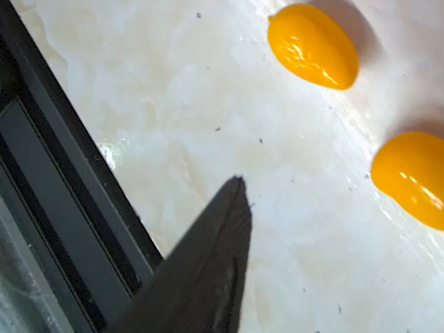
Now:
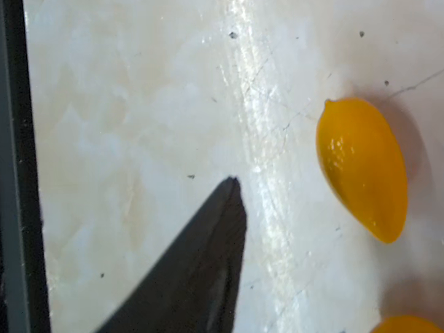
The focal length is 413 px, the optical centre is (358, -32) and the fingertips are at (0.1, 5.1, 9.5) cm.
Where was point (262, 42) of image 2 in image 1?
[219, 7]
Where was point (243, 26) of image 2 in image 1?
[202, 4]
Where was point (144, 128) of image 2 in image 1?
[172, 114]
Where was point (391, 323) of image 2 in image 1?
[386, 146]
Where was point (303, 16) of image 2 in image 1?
out of view
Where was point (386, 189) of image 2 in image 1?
[339, 58]
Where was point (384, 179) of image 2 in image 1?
[333, 51]
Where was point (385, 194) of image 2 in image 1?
[340, 62]
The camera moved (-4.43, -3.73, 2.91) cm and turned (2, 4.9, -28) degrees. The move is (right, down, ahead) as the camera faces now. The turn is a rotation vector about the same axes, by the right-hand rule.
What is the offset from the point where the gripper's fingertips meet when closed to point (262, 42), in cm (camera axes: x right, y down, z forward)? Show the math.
In image 1: (219, 7)
Lens distortion: small
Corrected for the turn = (219, 7) rotated by (-2, -4.9, 28) degrees = (174, -58)
Shift in y = -58 - 42 = -100 px
Pixels from centre = -58 - (-32) = -26 px
Depth = (focal length * move down - pixels from centre * move ahead) / shift = (413 * (-3.73) - (-26) * 2.91) / (-100) = (-1540.49 - (-75.66)) / (-100) = -1464.83 / (-100) = 14.6 cm
Right of the camera ~ -3.4 cm
Down from the camera ~ 2.4 cm
From the fingertips = (right, down, depth) - fingertips = (-3.4, 2.4, 14.6) - (0.1, 5.1, 9.5) = (-3.5, -2.7, 5.1) cm
Would closing now pinch that exact spot? no
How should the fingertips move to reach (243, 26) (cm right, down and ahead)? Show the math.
In image 1: (202, 4)
Lens distortion: small
Corrected for the turn = (202, 4) rotated by (-2, -4.9, 28) degrees = (159, -70)
Shift in y = -70 - 26 = -96 px
Pixels from centre = -70 - (-32) = -38 px
Depth = (focal length * move down - pixels from centre * move ahead) / shift = (413 * (-3.73) - (-38) * 2.91) / (-96) = (-1540.49 - (-110.58)) / (-96) = -1429.91 / (-96) = 14.9 cm
Right of the camera ~ -4.2 cm
Down from the camera ~ 1.9 cm
From the fingertips = (right, down, depth) - fingertips = (-4.2, 1.9, 14.9) - (0.1, 5.1, 9.5) = (-4.3, -3.2, 5.4) cm
Would closing now pinch that exact spot? no
